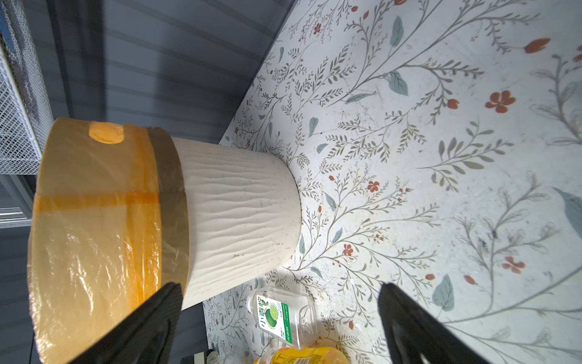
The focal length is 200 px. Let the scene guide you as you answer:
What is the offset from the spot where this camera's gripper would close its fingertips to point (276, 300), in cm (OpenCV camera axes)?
(-0.5, 14.1, 24.7)

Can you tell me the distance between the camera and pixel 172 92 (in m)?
0.47

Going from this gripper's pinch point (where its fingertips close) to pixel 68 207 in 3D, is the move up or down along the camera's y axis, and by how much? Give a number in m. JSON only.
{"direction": "up", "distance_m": 0.028}

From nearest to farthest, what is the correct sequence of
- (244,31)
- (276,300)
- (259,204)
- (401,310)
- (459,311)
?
1. (401,310)
2. (459,311)
3. (259,204)
4. (276,300)
5. (244,31)

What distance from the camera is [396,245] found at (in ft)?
0.76

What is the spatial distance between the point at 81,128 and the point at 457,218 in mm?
379

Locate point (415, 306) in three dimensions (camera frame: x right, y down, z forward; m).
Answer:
(0.049, 0.044, 0.075)

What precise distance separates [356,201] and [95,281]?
28.0cm

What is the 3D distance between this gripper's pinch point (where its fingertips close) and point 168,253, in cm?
15.9

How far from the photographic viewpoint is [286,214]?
0.33 m

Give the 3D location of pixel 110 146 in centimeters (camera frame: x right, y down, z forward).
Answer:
(-17.3, -3.0, 20.9)

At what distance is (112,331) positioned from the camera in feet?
0.22

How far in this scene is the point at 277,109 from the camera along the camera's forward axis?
0.41 metres

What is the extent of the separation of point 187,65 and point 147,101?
0.13 metres

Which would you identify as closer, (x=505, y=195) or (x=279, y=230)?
(x=505, y=195)

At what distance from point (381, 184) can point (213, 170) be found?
211 millimetres

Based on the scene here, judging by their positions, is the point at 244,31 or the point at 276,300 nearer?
the point at 276,300

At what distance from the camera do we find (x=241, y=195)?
278mm

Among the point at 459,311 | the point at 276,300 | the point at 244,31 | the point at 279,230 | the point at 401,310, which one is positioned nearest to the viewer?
the point at 401,310

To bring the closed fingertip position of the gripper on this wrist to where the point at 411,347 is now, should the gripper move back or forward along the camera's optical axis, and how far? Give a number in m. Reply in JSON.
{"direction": "back", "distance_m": 0.017}

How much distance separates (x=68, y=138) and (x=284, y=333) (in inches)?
14.15

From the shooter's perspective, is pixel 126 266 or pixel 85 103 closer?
pixel 126 266

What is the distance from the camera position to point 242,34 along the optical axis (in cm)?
41.6

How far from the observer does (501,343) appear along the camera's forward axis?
0.17 meters

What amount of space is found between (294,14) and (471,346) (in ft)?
1.57

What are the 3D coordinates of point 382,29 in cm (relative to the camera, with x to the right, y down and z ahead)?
(12.2, -16.7, 24.5)

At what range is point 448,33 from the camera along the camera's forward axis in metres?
0.20
